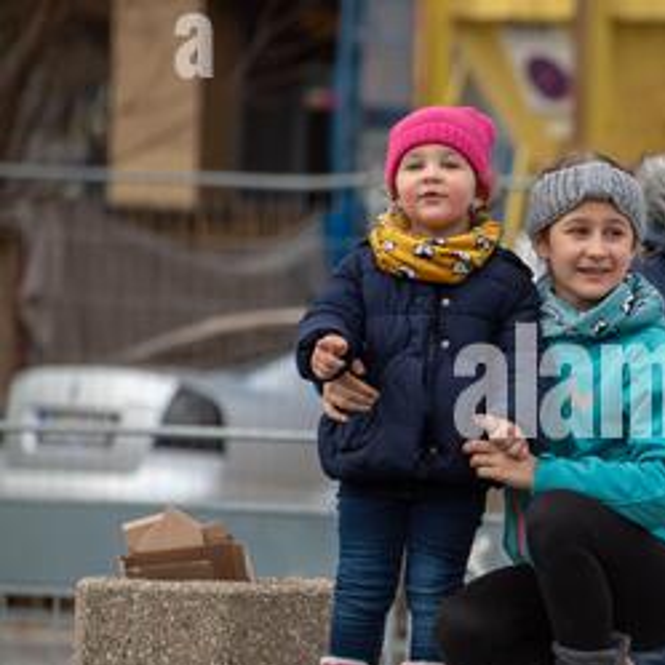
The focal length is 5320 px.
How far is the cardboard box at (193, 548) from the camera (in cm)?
1296.6
